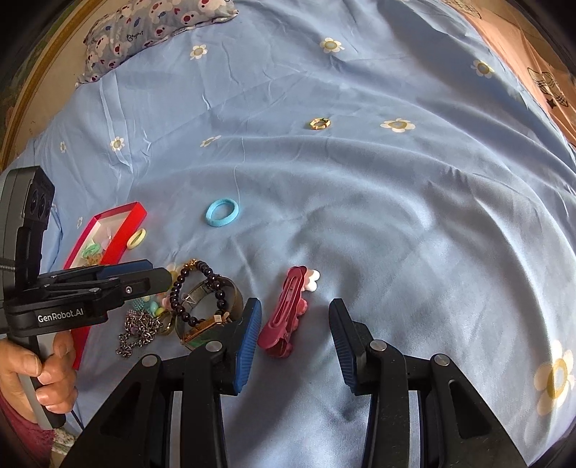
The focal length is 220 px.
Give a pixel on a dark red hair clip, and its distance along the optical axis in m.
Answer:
(286, 313), 0.122 m

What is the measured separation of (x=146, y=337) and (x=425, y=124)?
0.393m

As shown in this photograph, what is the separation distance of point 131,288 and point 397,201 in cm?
20.3

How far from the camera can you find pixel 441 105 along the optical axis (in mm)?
261

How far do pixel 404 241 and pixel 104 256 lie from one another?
35.4cm

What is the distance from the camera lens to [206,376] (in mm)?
61

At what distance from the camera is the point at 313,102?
0.335 m

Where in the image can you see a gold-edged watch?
(207, 313)

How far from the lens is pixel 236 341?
0.082 m

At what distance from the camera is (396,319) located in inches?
4.05

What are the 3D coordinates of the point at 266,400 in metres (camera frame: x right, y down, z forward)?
(-0.014, 0.080, 0.095)

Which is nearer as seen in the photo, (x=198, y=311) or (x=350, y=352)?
(x=350, y=352)

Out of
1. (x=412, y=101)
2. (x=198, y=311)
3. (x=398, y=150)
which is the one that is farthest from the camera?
(x=412, y=101)

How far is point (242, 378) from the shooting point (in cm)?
7.0

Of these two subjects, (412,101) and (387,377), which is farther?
(412,101)

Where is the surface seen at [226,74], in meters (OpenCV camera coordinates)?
(-0.151, -0.395, 0.376)

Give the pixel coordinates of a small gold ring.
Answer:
(320, 123)

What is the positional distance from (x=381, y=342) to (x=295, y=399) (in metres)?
0.051

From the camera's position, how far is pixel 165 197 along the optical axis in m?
0.307

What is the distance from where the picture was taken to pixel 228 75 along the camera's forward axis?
37.7 cm
